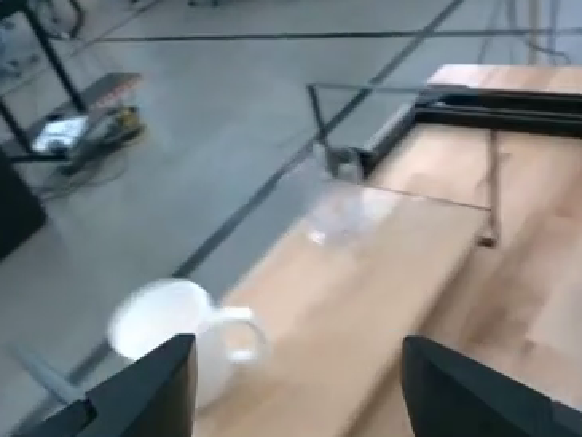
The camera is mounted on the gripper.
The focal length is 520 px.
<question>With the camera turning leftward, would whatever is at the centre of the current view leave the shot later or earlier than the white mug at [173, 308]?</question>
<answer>earlier</answer>
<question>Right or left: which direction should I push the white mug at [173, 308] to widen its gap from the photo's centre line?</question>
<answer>left</answer>
